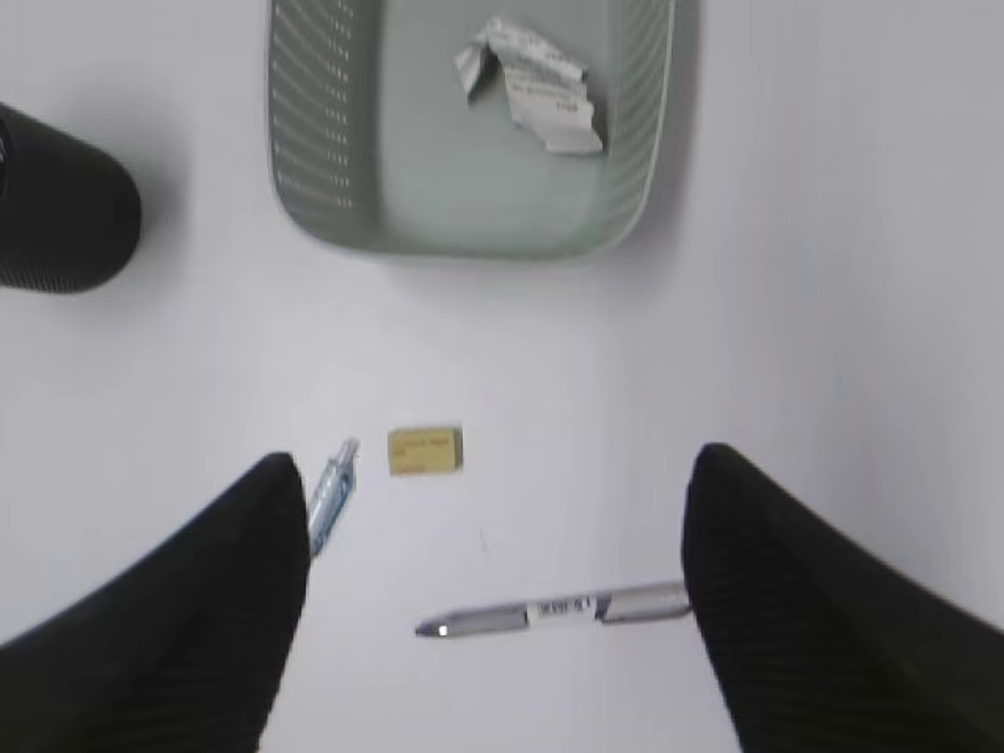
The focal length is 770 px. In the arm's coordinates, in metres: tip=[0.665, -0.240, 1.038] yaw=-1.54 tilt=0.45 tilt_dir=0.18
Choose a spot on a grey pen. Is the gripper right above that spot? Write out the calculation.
Grey pen: at (549, 612)
Going straight down, the gripper lands at: (525, 407)
Error right in the picture ≈ 0.010 m
Error up in the picture ≈ -0.099 m
Picture right, in the arm's axes = (cos(yaw), sin(yaw)) = (cos(-1.54), sin(-1.54)) = (0.031, -1.000)
Picture up, in the arm's axes = (-sin(yaw), cos(yaw)) = (1.000, 0.031)
Move = error right * picture right + error up * picture up = 0.010 * (0.031, -1.000) + (-0.099) * (1.000, 0.031) = (-0.099, -0.013) m
Goal = tip + move = (0.665, -0.240) + (-0.099, -0.013) = (0.566, -0.253) m
Distance to move = sqrt((-0.099)^2 + (-0.013)^2) = 0.100 m
Lined up (within 0.02 m)? 0.100 >= 0.02, so no
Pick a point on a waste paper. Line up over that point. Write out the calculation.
Waste paper: at (531, 85)
Going straight down, the gripper lands at: (525, 407)
Error right in the picture ≈ 0.004 m
Error up in the picture ≈ 0.157 m
Picture right, in the arm's axes = (cos(yaw), sin(yaw)) = (cos(-1.54), sin(-1.54)) = (0.031, -1.000)
Picture up, in the arm's axes = (-sin(yaw), cos(yaw)) = (1.000, 0.031)
Move = error right * picture right + error up * picture up = 0.004 * (0.031, -1.000) + 0.157 * (1.000, 0.031) = (0.157, 0.001) m
Goal = tip + move = (0.665, -0.240) + (0.157, 0.001) = (0.822, -0.239) m
Distance to move = sqrt(0.157^2 + 0.001^2) = 0.157 m
Lined up to begin with (within 0.02 m)? 0.157 >= 0.02, so no
